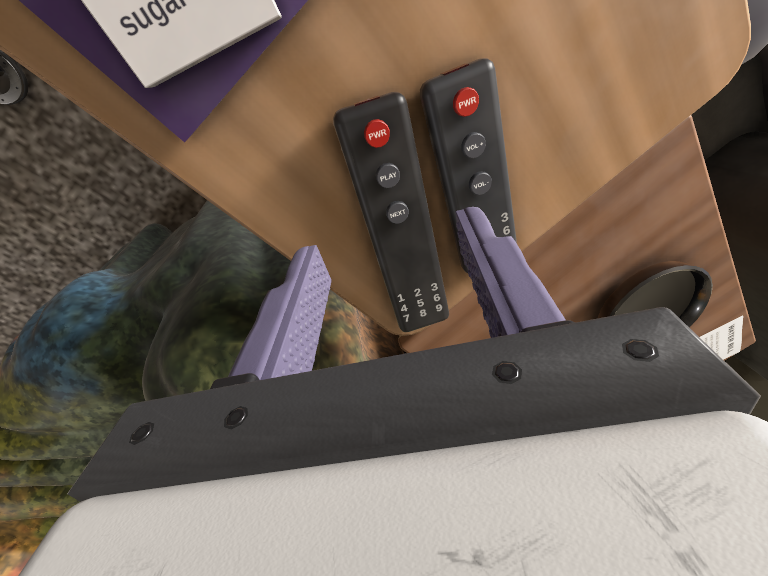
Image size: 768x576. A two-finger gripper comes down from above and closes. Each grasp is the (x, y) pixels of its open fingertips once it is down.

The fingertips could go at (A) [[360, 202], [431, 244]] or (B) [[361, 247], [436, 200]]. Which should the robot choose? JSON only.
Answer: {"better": "B", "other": "too_narrow"}

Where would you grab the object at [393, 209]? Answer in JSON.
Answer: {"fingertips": [[357, 243], [441, 216]]}

